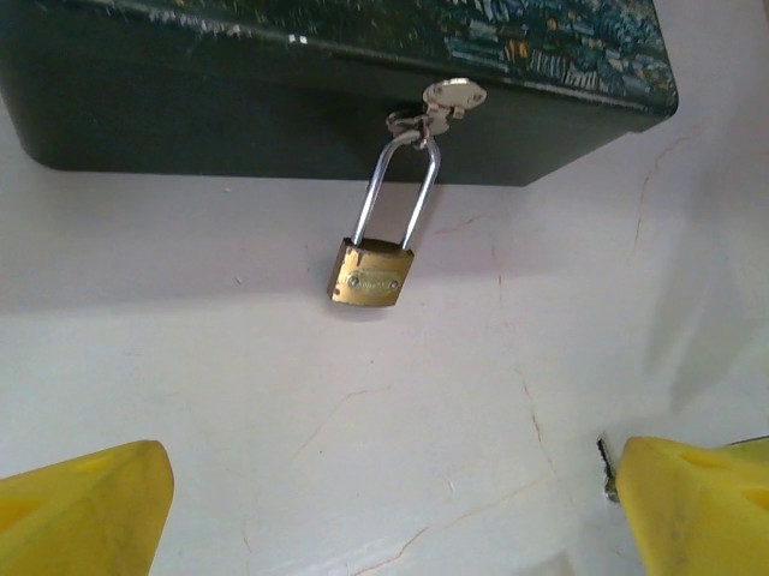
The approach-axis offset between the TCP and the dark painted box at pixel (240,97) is 7.6 centimeters.
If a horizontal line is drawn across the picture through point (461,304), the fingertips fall below it.
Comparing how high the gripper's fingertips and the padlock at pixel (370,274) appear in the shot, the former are lower.
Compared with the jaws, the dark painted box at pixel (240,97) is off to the left.
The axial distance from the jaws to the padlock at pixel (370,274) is 10.2 centimeters.
